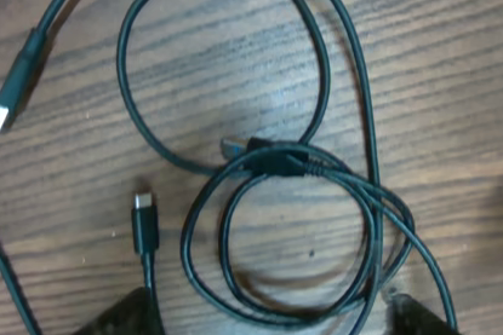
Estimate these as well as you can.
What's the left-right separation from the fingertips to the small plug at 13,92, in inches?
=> Maybe 4.5 inches left.
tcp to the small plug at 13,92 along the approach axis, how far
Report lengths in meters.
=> 0.096 meters more.
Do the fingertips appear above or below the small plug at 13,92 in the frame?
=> In the frame, the fingertips are below the small plug at 13,92.
